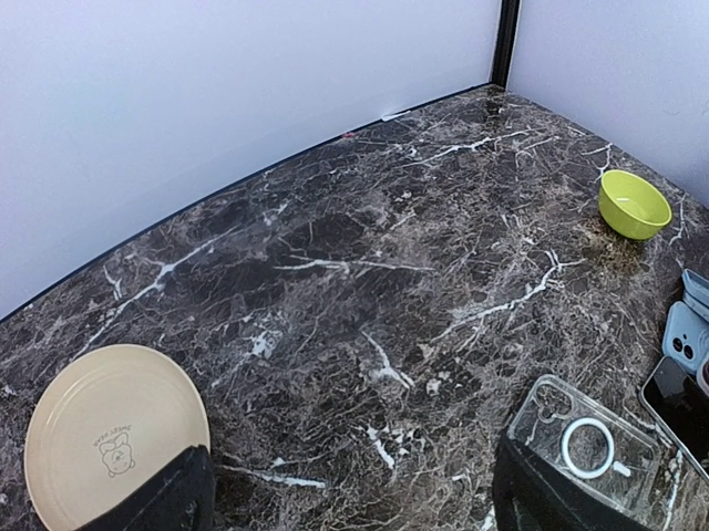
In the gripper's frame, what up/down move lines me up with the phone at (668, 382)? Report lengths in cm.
down: 12.8
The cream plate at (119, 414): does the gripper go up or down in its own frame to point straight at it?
down
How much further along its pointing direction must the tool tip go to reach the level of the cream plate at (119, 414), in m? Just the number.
0.146
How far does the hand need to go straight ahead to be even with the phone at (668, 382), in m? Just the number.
0.141
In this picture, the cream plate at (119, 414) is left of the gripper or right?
left
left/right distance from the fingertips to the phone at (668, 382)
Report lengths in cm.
right: 31.8
